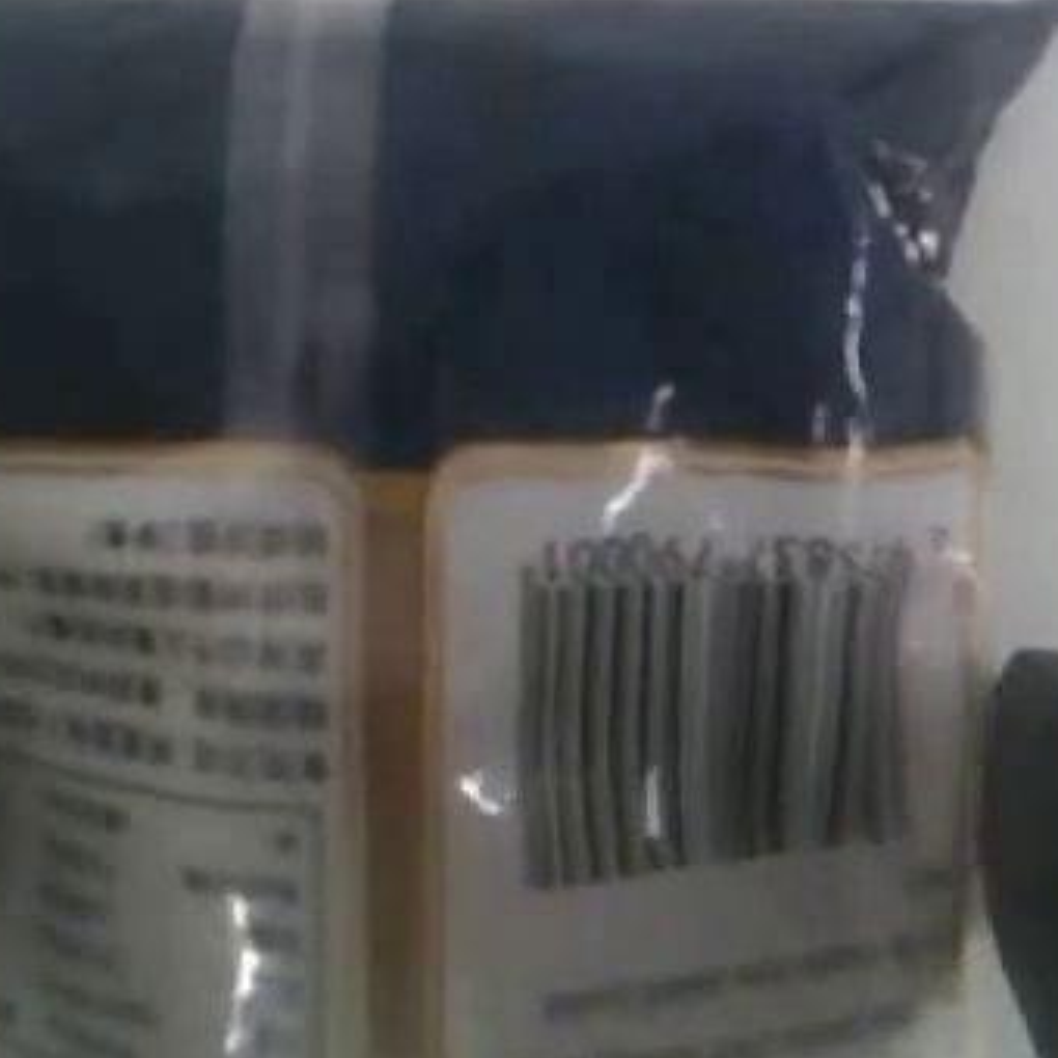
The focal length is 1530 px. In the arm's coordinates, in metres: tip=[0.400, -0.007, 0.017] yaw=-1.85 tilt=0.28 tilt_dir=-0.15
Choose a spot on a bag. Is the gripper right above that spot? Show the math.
Bag: at (424, 409)
Spot straight below the gripper: (444, 758)
Gap right in the image ≈ -0.002 m
Gap up in the image ≈ 0.029 m
Image right, in the arm's axes = (cos(yaw), sin(yaw)) = (cos(-1.85), sin(-1.85)) = (-0.276, -0.961)
Image up, in the arm's axes = (-sin(yaw), cos(yaw)) = (0.961, -0.276)
Move = gap right × image right + gap up × image up = -0.002 × (-0.276, -0.961) + 0.029 × (0.961, -0.276) = (0.028, -0.006) m
Target = tip + move = (0.400, -0.007) + (0.028, -0.006) = (0.428, -0.013) m
Length of the move = √(0.028² + (-0.006)²) = 0.029 m
Lined up (within 0.02 m)? 0.029 ≥ 0.02, so no
